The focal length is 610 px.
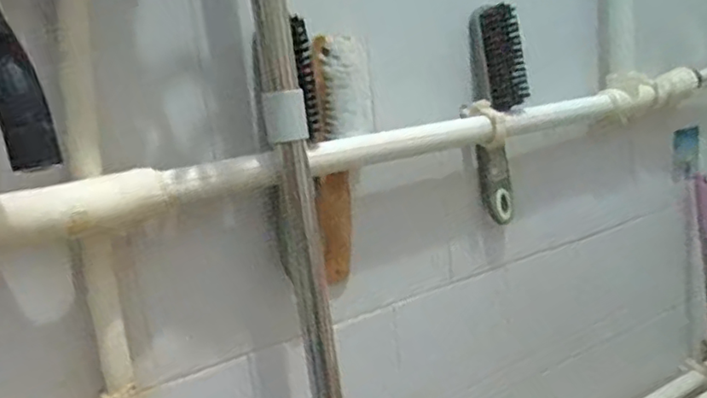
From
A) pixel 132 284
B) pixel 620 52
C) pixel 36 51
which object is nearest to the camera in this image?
pixel 36 51

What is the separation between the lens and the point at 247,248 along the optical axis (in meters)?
0.508

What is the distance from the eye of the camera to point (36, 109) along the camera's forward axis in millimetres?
310

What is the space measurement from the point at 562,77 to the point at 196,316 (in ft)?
1.719

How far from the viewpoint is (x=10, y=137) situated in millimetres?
306

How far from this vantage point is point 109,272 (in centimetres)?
43.7

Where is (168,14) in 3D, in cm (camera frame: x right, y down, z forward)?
(-13.3, -13.2, 45.4)

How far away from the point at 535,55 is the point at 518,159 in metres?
0.133

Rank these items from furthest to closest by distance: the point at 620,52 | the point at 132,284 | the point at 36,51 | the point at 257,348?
the point at 620,52 → the point at 257,348 → the point at 132,284 → the point at 36,51

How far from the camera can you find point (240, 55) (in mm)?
484

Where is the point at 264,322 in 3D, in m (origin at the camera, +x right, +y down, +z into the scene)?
(-0.076, 0.106, 0.527)

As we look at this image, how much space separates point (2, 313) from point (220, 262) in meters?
0.155

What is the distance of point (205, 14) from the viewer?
47.0cm

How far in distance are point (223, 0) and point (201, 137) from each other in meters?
0.105

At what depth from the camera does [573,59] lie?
73.1 cm

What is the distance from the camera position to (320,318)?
47.6cm

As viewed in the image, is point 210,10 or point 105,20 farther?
point 210,10

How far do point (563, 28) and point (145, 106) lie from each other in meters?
0.507

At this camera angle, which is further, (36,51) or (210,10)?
(210,10)

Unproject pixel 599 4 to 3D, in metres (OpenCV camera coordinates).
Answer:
(0.279, -0.219, 0.696)

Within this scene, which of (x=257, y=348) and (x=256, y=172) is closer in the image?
(x=256, y=172)

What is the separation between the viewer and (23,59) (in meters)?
0.313

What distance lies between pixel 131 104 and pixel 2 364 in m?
0.201
